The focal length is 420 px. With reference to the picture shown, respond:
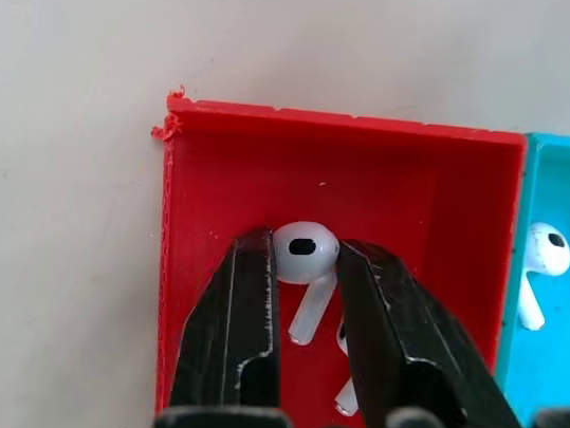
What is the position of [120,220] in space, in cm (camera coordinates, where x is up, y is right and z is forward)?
(-0.2, -4.2, 10.7)

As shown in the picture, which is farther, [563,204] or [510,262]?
[563,204]

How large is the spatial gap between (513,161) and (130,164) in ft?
0.296

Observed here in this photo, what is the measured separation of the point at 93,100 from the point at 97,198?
24 millimetres

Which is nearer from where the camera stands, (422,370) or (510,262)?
(422,370)

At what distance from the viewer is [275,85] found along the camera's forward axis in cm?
11.3

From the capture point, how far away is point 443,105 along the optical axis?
0.125 m

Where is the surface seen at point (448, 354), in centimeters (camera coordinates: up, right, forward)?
(-2.1, 2.5, 6.3)

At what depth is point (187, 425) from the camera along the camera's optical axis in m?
0.050

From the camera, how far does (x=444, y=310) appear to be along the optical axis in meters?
0.071

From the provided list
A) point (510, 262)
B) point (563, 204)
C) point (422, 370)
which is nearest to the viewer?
point (422, 370)

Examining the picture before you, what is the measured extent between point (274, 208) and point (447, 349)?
60 mm

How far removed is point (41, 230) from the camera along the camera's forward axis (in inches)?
4.07

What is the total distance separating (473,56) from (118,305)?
0.406ft

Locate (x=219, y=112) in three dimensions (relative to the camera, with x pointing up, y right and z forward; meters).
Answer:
(0.019, -0.012, 0.080)

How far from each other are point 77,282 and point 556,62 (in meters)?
0.156

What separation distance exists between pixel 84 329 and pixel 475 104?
12.8cm

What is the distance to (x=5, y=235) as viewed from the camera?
0.333 ft

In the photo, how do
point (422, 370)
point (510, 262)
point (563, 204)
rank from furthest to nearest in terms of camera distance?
1. point (563, 204)
2. point (510, 262)
3. point (422, 370)

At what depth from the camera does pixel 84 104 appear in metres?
0.103

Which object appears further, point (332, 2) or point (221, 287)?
point (332, 2)

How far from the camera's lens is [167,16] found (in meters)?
0.105

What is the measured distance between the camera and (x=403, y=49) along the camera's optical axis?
121 millimetres
